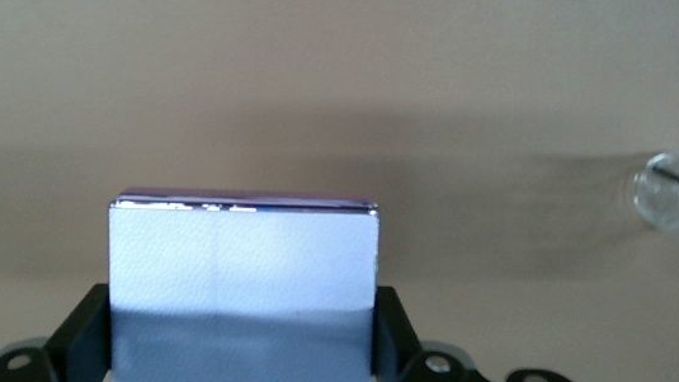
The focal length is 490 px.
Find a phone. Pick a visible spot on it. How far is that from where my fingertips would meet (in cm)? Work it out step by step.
Where the fingertips would meet: pixel (248, 304), depth ≈ 16.4 cm
Phone: pixel (243, 291), depth ≈ 13.6 cm
Forward = object depth - fingertip depth = 13.6 - 16.4 = -2.8 cm
Right of the fingertips ≈ 0.0 cm
Down from the fingertips ≈ -1.4 cm
Distance = √(forward² + right² + down²) = √((-2.8)² + 0.0² + (-1.4)²) = 3.1 cm
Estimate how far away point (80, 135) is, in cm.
34.6
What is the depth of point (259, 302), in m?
0.136
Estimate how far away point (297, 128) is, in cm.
35.8
